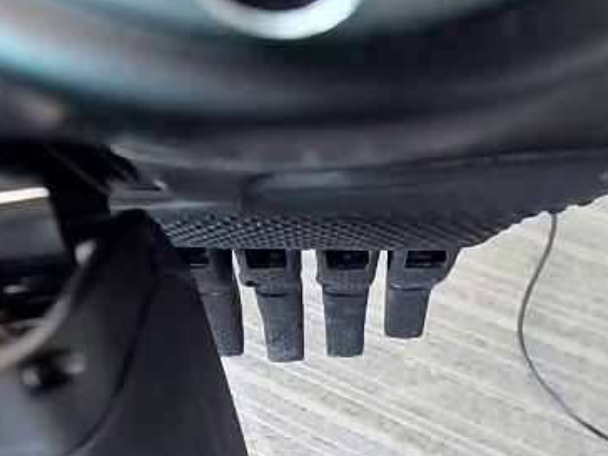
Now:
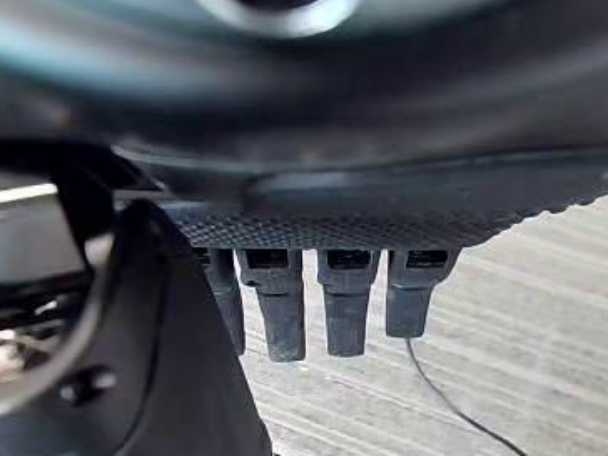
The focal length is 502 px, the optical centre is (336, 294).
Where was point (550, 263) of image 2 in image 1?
out of view
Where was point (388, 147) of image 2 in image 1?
on the gripper
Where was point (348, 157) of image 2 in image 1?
on the gripper
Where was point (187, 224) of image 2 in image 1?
on the gripper
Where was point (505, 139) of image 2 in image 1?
on the gripper
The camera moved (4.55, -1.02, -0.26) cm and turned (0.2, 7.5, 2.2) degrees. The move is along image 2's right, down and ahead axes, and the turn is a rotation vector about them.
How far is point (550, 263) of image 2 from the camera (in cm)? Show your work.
Same point in image 1: out of view, so can't triangulate
Depth by eye ≈ 55.3 cm
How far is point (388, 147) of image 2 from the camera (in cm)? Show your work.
Same point in image 1: it moves with the camera, so can't triangulate
Depth by eye ≈ 5.8 cm
